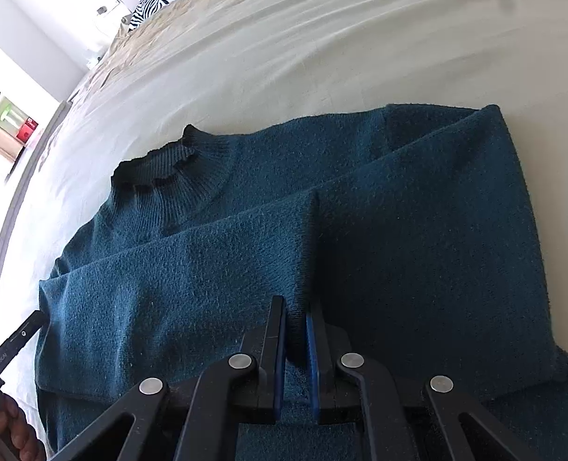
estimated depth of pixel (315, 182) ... 168 mm
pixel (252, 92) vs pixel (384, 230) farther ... pixel (252, 92)
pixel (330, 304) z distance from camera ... 132 mm
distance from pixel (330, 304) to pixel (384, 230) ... 44 mm
